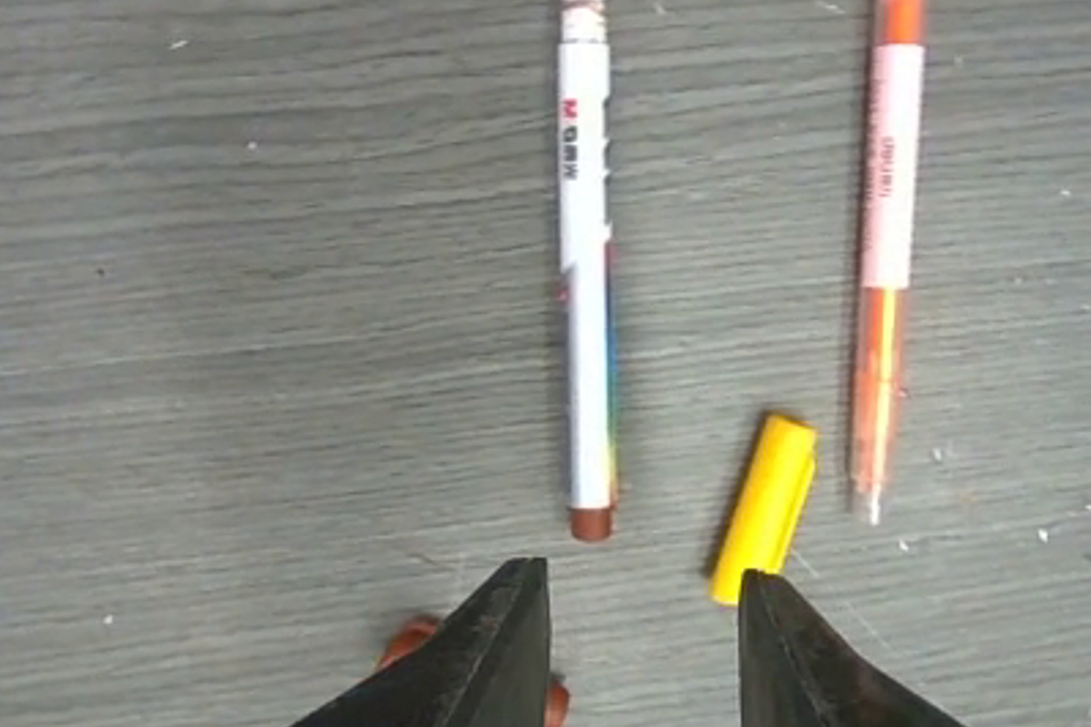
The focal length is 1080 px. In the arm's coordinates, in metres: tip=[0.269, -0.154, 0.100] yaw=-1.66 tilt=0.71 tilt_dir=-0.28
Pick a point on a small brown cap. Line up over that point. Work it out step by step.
Small brown cap: at (589, 526)
Where the gripper would land: (583, 478)
Offset right in the picture: about 0.001 m
Offset up in the picture: about -0.010 m
Picture right, in the arm's axes = (cos(yaw), sin(yaw)) = (cos(-1.66), sin(-1.66)) = (-0.089, -0.996)
Picture up, in the arm's axes = (-sin(yaw), cos(yaw)) = (0.996, -0.089)
Move = offset right * picture right + offset up * picture up = 0.001 * (-0.089, -0.996) + (-0.010) * (0.996, -0.089) = (-0.010, 0.000) m
Goal = tip + move = (0.269, -0.154) + (-0.010, 0.000) = (0.259, -0.154) m
Length of the move = sqrt((-0.010)^2 + 0.000^2) = 0.010 m
Lined up to begin with (within 0.02 m)? 0.010 < 0.02, so yes
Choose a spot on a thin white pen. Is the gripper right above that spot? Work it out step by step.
Thin white pen: at (583, 50)
Where the gripper would land: (583, 478)
Offset right in the picture: about -0.001 m
Offset up in the picture: about 0.084 m
Picture right, in the arm's axes = (cos(yaw), sin(yaw)) = (cos(-1.66), sin(-1.66)) = (-0.089, -0.996)
Picture up, in the arm's axes = (-sin(yaw), cos(yaw)) = (0.996, -0.089)
Move = offset right * picture right + offset up * picture up = -0.001 * (-0.089, -0.996) + 0.084 * (0.996, -0.089) = (0.084, -0.006) m
Goal = tip + move = (0.269, -0.154) + (0.084, -0.006) = (0.353, -0.160) m
Length of the move = sqrt(0.084^2 + (-0.006)^2) = 0.084 m
Lined up (within 0.02 m)? 0.084 >= 0.02, so no
